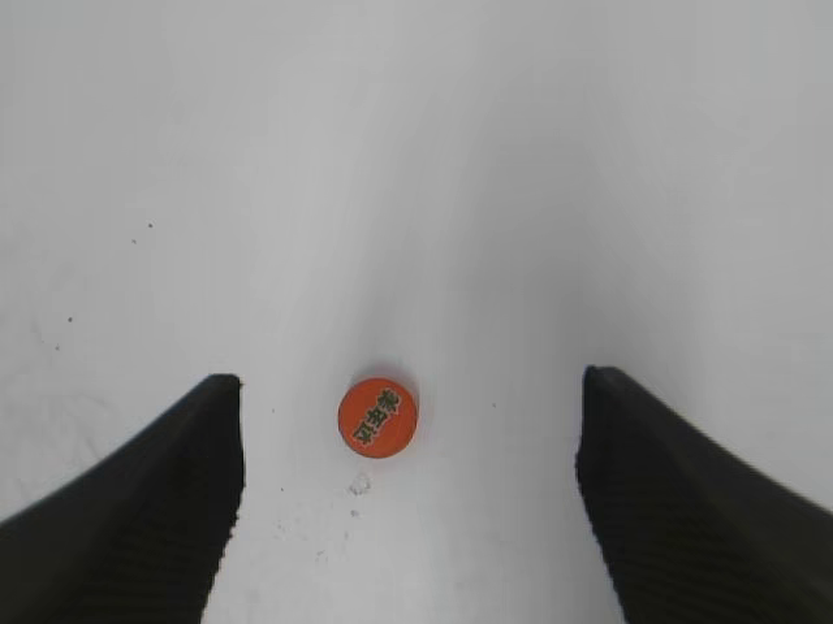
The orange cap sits 22.6 centimeters from the camera.
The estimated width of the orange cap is 2.8 centimeters.
